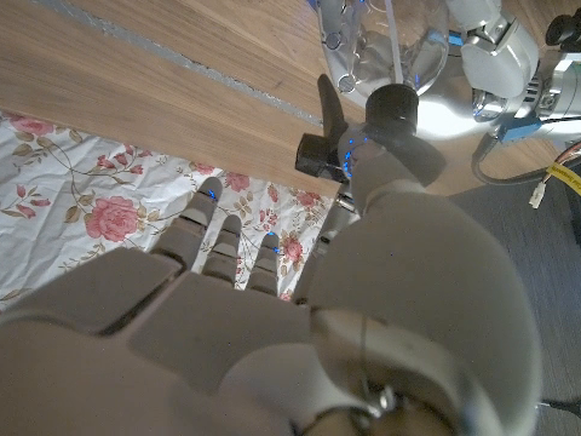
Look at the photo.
The picture puts point <219, 138> at a depth of 525 mm.
The picture puts point <183, 101> at a depth of 427 mm.
The picture puts point <281, 228> at a depth of 692 mm.
The picture puts point <79, 127> at a depth of 487 mm.
The picture puts point <544, 322> at a depth of 1460 mm.
